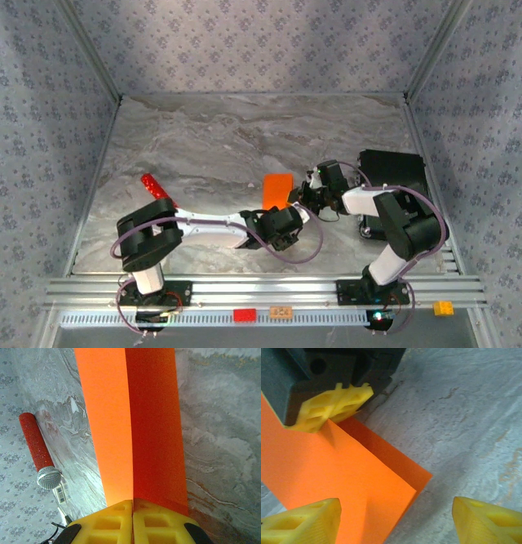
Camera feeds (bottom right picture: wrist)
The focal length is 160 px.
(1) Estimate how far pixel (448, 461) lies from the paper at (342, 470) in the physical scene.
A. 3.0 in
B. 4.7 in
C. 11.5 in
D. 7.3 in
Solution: A. 3.0 in
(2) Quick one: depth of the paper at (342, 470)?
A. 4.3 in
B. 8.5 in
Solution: A. 4.3 in
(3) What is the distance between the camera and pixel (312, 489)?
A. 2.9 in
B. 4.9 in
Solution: B. 4.9 in
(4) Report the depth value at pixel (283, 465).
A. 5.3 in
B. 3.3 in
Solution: A. 5.3 in
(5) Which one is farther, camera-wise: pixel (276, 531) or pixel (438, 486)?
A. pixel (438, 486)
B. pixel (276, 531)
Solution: A. pixel (438, 486)
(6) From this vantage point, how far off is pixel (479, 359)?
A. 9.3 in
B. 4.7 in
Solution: B. 4.7 in
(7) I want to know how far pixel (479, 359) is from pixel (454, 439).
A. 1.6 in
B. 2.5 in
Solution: B. 2.5 in
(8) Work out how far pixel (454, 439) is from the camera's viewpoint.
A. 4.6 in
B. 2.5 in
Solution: A. 4.6 in
